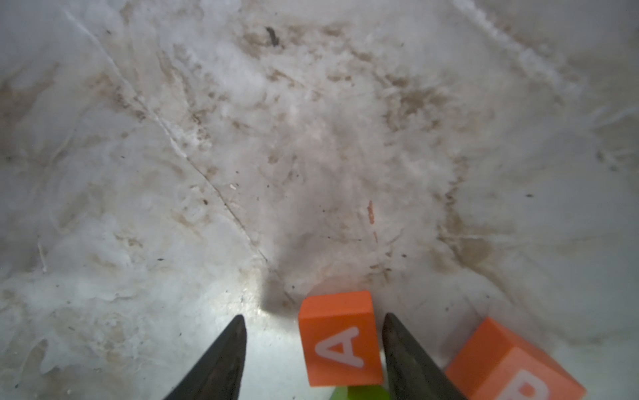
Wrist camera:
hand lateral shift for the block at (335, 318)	0.008 m to the right.
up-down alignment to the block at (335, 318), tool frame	0.011 m up.
